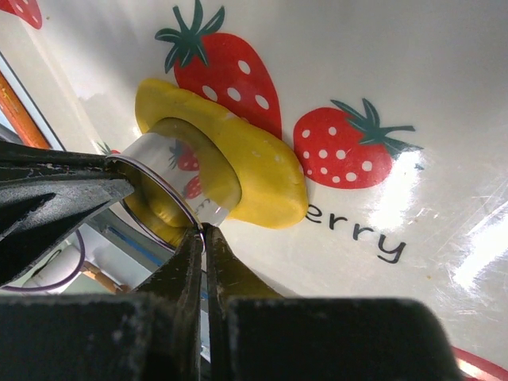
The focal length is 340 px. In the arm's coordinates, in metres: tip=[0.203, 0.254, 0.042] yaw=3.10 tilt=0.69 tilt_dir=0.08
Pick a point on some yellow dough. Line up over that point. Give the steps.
Yellow dough: pixel (272, 205)
Spot straight below the gripper: (227, 207)
Error right in the picture ≈ 0.018 m
Error up in the picture ≈ 0.010 m
Picture right, in the arm's axes = (cos(yaw), sin(yaw)) = (cos(3.10), sin(3.10)) = (-0.999, 0.042)
Picture up, in the arm's axes = (-sin(yaw), cos(yaw)) = (-0.042, -0.999)
Move = error right × picture right + error up × picture up = 0.018 × (-0.999, 0.042) + 0.010 × (-0.042, -0.999) = (-0.018, -0.009) m
Goal = tip + move = (0.203, 0.254) + (-0.018, -0.009) = (0.185, 0.245) m
Distance to move = √((-0.018)² + (-0.009)²) = 0.02012 m
Lined up before moving (within 0.02 m)? 0.02012 ≥ 0.02, so no
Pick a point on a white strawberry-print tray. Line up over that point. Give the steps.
White strawberry-print tray: pixel (392, 86)
Spot straight below the gripper: (227, 207)
Error right in the picture ≈ 0.038 m
Error up in the picture ≈ 0.080 m
Picture right, in the arm's axes = (cos(yaw), sin(yaw)) = (cos(3.10), sin(3.10)) = (-0.999, 0.042)
Picture up, in the arm's axes = (-sin(yaw), cos(yaw)) = (-0.042, -0.999)
Move = error right × picture right + error up × picture up = 0.038 × (-0.999, 0.042) + 0.080 × (-0.042, -0.999) = (-0.041, -0.078) m
Goal = tip + move = (0.203, 0.254) + (-0.041, -0.078) = (0.162, 0.176) m
Distance to move = √((-0.041)² + (-0.078)²) = 0.088 m
Lined up before moving (within 0.02 m)? 0.088 ≥ 0.02, so no
